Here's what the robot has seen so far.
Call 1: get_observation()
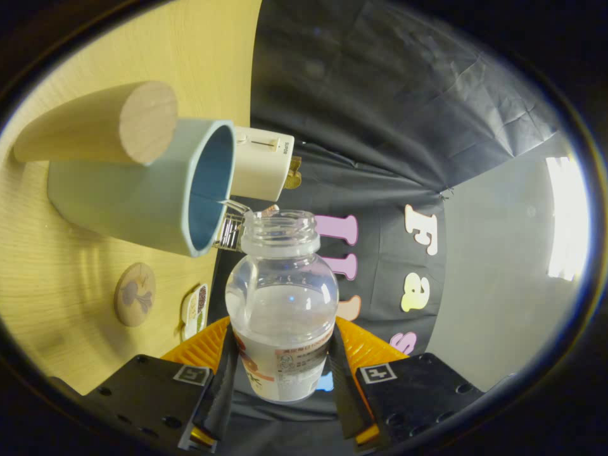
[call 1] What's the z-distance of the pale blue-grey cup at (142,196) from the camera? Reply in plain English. The camera sees the pale blue-grey cup at (142,196) at a depth of 5.2 cm.
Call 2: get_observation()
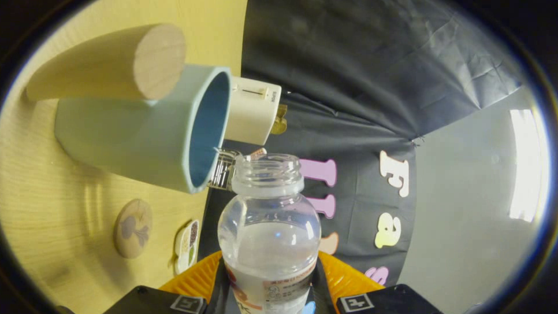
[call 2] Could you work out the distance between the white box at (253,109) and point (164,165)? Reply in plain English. The white box at (253,109) and point (164,165) sit about 40.0 cm from each other.
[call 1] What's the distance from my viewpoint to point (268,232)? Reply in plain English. Looking through the camera, point (268,232) is about 9.6 cm away.
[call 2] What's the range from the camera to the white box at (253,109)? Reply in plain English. Looking through the camera, the white box at (253,109) is about 43.7 cm away.
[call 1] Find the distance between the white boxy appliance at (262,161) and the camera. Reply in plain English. The white boxy appliance at (262,161) appears at a camera distance of 42.1 cm.
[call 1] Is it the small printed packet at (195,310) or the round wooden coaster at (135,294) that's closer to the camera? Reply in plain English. Between the small printed packet at (195,310) and the round wooden coaster at (135,294), the one closer to the camera is the round wooden coaster.
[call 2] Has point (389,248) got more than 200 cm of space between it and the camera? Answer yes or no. No.
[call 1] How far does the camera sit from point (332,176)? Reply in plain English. The camera depth at point (332,176) is 110.1 cm.
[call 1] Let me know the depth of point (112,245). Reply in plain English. The distance from the camera to point (112,245) is 11.0 cm.
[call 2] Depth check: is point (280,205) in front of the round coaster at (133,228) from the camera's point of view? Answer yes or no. Yes.
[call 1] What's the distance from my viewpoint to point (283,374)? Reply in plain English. The depth of point (283,374) is 9.4 cm.
